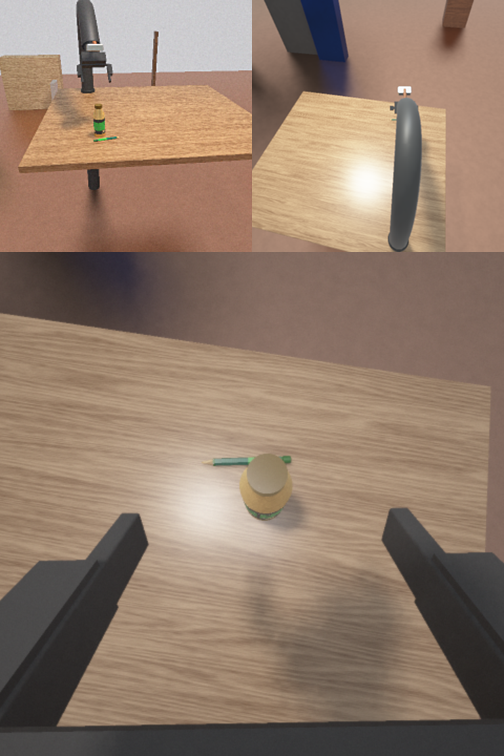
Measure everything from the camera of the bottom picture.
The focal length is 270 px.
The bottle — how far ahead of the fingertips along the approach axis? Roughly is fine.
Answer:
Around 82mm
How far forward along the approach axis does the pencil sit relative to the gripper's fingertips? Roughly is fine.
Answer:
Around 213mm
Relative to the hand, does the pencil fall on the left or right?
Answer:
Left
